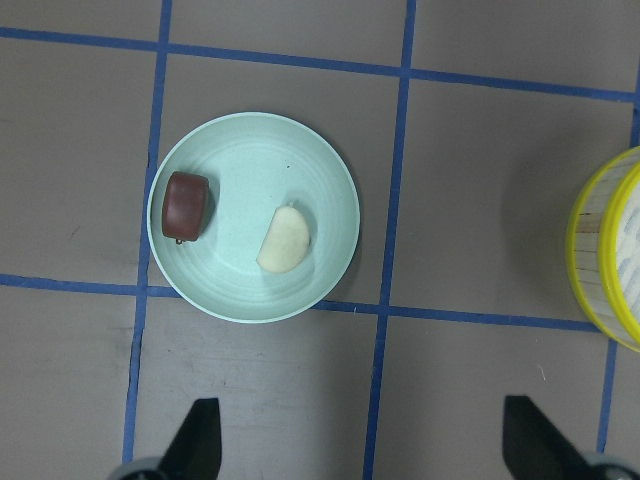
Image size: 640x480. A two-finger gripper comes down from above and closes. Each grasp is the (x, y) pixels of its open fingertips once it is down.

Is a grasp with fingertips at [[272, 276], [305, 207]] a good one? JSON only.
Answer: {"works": true}

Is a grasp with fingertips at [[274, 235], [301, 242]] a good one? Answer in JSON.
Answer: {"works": false, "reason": "too_narrow"}

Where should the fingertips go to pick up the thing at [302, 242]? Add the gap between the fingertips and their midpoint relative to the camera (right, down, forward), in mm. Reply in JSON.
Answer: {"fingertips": [[258, 229], [317, 252]], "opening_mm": 62, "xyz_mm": [-36, 2, 454]}

